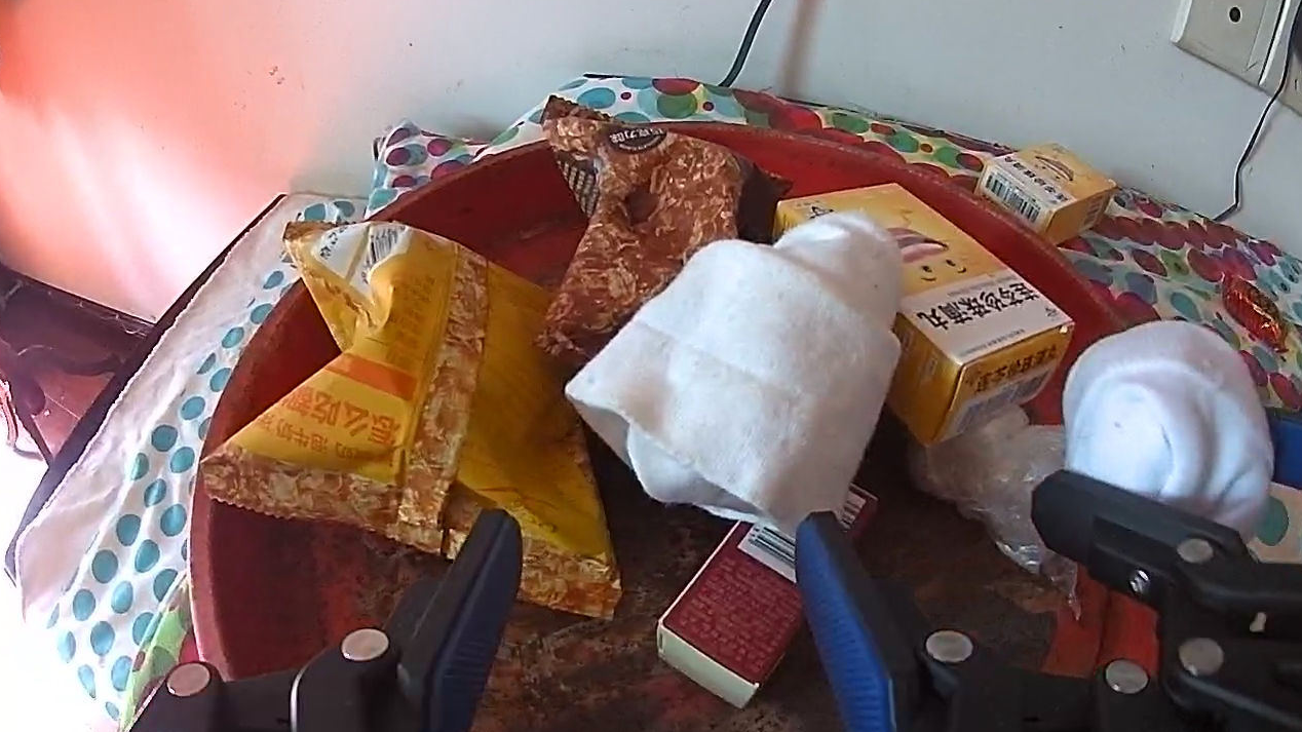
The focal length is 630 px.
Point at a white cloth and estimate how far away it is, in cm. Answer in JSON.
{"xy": [743, 387], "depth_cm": 12.7}
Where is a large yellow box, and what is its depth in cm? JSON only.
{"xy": [983, 341], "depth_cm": 14.2}
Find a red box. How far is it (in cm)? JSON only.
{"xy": [731, 623], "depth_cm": 13.6}
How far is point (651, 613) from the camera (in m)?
0.17
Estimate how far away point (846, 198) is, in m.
0.20
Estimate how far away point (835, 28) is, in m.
0.36
